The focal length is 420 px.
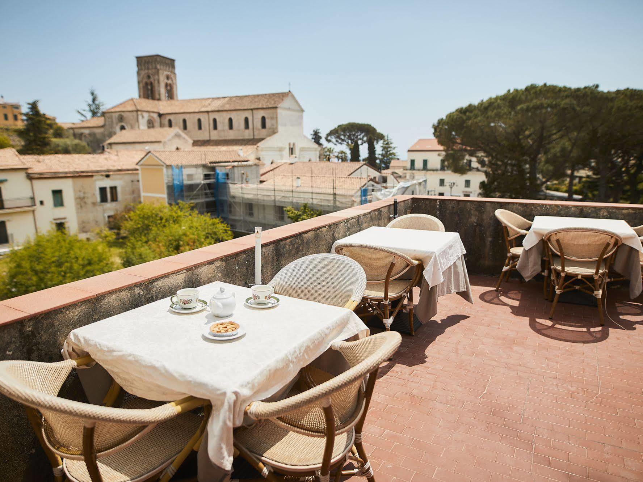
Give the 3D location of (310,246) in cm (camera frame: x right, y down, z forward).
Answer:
(-10, 5, 374)

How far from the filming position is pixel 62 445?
1.47m

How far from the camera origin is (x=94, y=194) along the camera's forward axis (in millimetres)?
30563

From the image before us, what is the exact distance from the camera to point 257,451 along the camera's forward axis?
1567mm

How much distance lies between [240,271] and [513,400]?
1.97 metres

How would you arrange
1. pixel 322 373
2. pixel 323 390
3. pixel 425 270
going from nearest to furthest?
1. pixel 323 390
2. pixel 322 373
3. pixel 425 270

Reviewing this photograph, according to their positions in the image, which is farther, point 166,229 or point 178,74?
point 178,74

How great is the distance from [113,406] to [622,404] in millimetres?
2897

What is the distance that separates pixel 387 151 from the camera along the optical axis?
230 feet

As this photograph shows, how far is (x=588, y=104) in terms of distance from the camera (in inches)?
751

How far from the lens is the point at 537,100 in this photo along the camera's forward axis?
20.2 meters

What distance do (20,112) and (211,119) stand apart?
4285 centimetres

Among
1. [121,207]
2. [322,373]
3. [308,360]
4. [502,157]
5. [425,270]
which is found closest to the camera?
[308,360]

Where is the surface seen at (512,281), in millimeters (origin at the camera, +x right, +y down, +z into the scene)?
(2361, 499, 5133)

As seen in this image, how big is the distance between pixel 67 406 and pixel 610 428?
2674 millimetres

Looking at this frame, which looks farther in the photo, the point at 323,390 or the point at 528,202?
the point at 528,202

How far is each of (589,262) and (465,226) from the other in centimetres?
177

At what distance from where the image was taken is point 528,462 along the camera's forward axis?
2.08 meters

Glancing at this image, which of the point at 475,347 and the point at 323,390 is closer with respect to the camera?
the point at 323,390

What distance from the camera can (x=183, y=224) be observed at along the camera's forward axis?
84.4ft

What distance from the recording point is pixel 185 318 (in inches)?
76.5

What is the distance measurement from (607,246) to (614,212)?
1.55 metres

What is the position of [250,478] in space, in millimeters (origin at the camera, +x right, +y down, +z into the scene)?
(-330, 1109, 1947)
